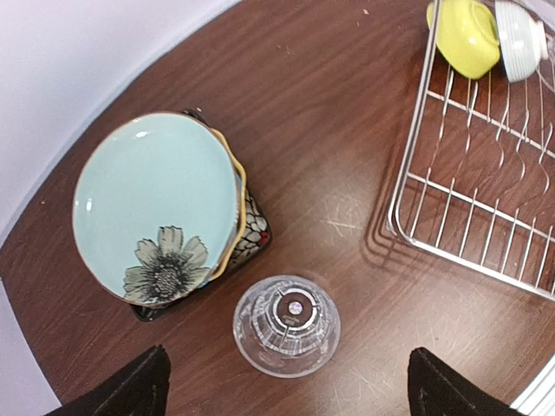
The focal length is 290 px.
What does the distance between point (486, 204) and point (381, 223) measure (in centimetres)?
13.8

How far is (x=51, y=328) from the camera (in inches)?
13.21

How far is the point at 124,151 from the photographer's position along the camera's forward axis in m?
0.277

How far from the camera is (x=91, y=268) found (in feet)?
0.853

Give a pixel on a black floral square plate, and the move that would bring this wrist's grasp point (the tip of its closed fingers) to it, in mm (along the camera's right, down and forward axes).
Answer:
(251, 235), offset (-35, -34, 204)

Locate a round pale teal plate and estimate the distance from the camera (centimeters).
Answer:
(152, 208), 27.6 centimeters

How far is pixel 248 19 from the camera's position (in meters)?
0.364

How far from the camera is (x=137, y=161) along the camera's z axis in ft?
0.910

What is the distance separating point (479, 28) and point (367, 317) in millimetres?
350

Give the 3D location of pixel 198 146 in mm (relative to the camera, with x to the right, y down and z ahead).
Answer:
(-84, -69, 269)

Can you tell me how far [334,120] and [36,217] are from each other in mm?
487

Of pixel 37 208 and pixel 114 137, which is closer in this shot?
pixel 114 137

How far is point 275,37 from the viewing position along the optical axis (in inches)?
13.86

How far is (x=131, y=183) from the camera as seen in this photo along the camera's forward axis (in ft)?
0.911

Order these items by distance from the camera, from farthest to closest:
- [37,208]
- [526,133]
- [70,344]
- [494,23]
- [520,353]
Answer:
[37,208] → [70,344] → [526,133] → [520,353] → [494,23]

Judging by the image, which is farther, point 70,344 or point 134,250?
point 70,344

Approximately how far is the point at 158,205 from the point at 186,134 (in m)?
0.077

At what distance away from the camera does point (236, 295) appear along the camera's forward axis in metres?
0.309

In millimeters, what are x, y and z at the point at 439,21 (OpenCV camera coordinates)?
(175, -222, 248)
